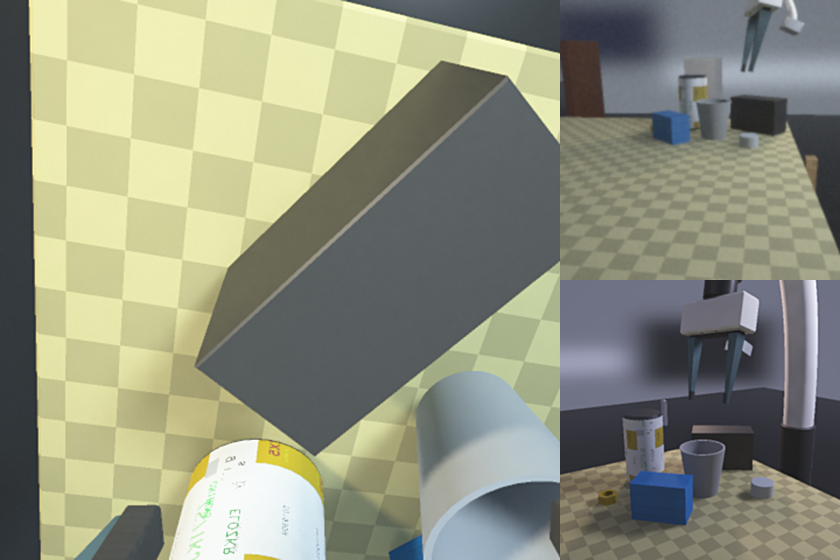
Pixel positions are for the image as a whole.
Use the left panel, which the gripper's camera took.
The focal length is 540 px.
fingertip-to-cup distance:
9.7 cm
